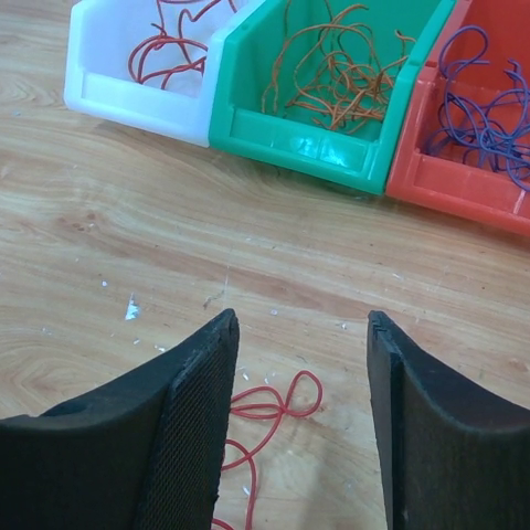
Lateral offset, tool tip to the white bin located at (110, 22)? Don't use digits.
Fifteen centimetres to the left

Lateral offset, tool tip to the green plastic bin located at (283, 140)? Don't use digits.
Two centimetres to the left

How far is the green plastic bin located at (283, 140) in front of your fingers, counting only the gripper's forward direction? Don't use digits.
Seventeen centimetres

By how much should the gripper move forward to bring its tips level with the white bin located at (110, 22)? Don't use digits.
Twenty-seven centimetres

